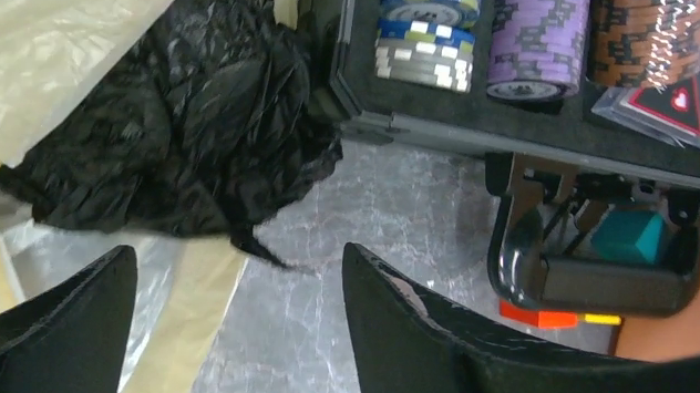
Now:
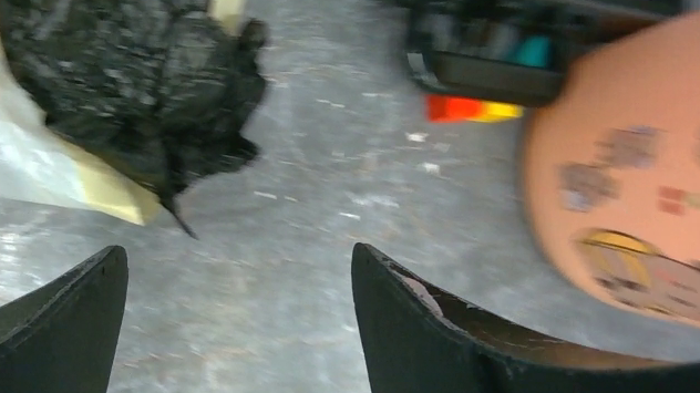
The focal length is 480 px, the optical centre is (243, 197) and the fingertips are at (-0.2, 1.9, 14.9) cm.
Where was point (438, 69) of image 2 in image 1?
[536, 285]
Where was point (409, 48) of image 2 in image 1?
[501, 249]
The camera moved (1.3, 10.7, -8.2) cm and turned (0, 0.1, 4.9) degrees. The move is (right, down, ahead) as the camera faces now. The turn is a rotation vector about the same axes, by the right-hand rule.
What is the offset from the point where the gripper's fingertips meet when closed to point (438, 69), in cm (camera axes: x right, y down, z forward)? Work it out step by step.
In image 1: (536, 285)
Lens distortion: small
With the camera's turn undone = (536, 285) rotated by (0, -0.1, -4.9) degrees = (541, 260)
Shift in y = 260 - 69 = 191 px
Pixels from centre = 260 - 197 = 63 px
Depth = (focal length * move down - pixels from centre * move ahead) / shift = (480 * 10.7 - 63 * (-8.2)) / 191 = (5136 - (-516.6)) / 191 = 5652.6 / 191 = 29.6 cm
Right of the camera = (x - centre x) * depth / focal length = (438 - 243) * 29.6 / 480 = 12.0 cm
Down from the camera = (y - centre y) * depth / focal length = (69 - 197) * 29.6 / 480 = -7.9 cm
Offset = (right, down, depth) - fingertips = (12.0, -7.9, 29.6) - (-0.2, 1.9, 14.9) = (12.2, -9.8, 14.7) cm
Is that point where the fingertips would close? no
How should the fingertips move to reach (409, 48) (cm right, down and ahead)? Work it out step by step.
In image 1: (501, 249)
Lens distortion: small
With the camera's turn undone = (501, 249) rotated by (0, -0.1, -4.9) degrees = (503, 227)
Shift in y = 227 - 48 = 179 px
Pixels from centre = 227 - 197 = 30 px
Depth = (focal length * move down - pixels from centre * move ahead) / shift = (480 * 10.7 - 30 * (-8.2)) / 179 = (5136 - (-246)) / 179 = 5382 / 179 = 30.1 cm
Right of the camera ≈ 10.5 cm
Down from the camera ≈ -9.5 cm
Offset = (right, down, depth) - fingertips = (10.5, -9.5, 30.1) - (-0.2, 1.9, 14.9) = (10.7, -11.4, 15.2) cm
Is that point where the fingertips would close? no
